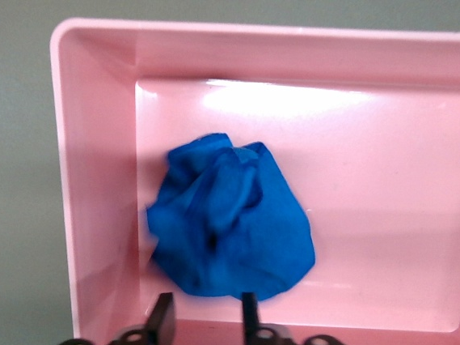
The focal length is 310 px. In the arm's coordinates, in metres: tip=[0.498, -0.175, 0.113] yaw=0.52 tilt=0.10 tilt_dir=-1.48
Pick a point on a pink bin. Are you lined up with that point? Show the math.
Pink bin: at (368, 117)
Where the gripper would land: (217, 244)
Offset right in the picture ≈ 0.122 m
Offset up in the picture ≈ 0.100 m
Picture right, in the arm's axes = (cos(yaw), sin(yaw)) = (cos(0.52), sin(0.52)) = (0.868, 0.497)
Picture up, in the arm's axes = (-sin(yaw), cos(yaw)) = (-0.497, 0.868)
Move = offset right × picture right + offset up × picture up = 0.122 × (0.868, 0.497) + 0.100 × (-0.497, 0.868) = (0.056, 0.147) m
New position = tip + move = (0.498, -0.175) + (0.056, 0.147) = (0.554, -0.028) m
Length of the move = √(0.056² + 0.147²) = 0.157 m
Lined up (within 0.02 m)? 0.157 ≥ 0.02, so no
